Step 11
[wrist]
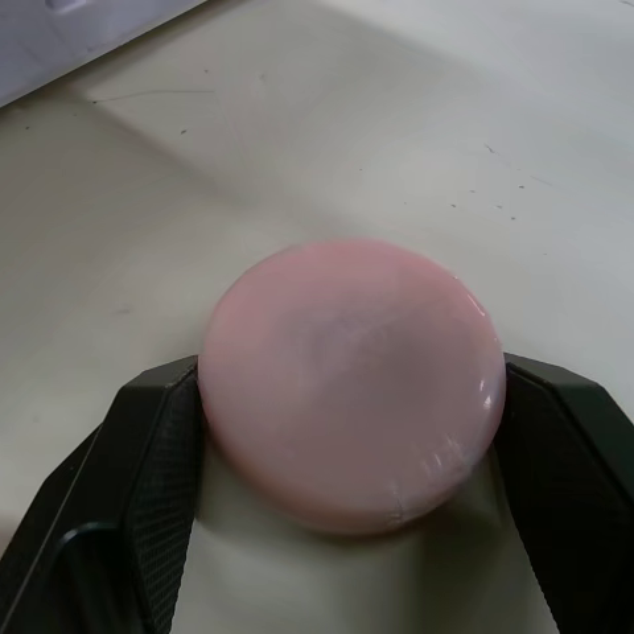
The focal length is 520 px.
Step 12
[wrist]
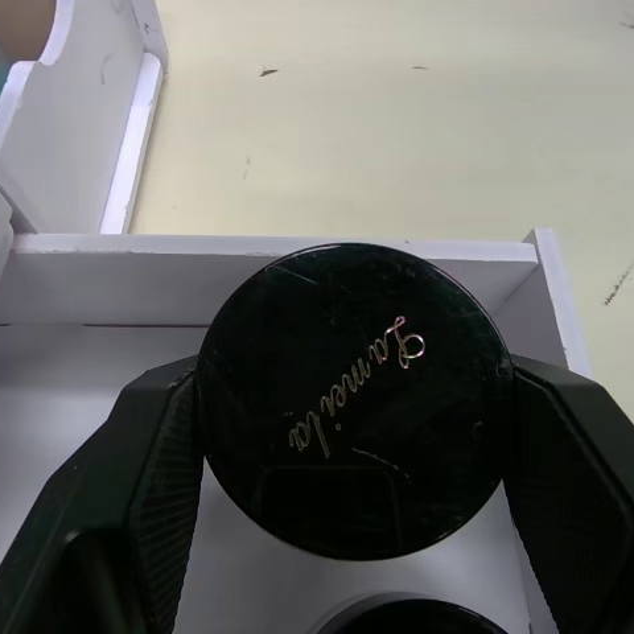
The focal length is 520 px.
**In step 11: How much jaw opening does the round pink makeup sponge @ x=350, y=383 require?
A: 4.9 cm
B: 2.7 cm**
A: 4.9 cm

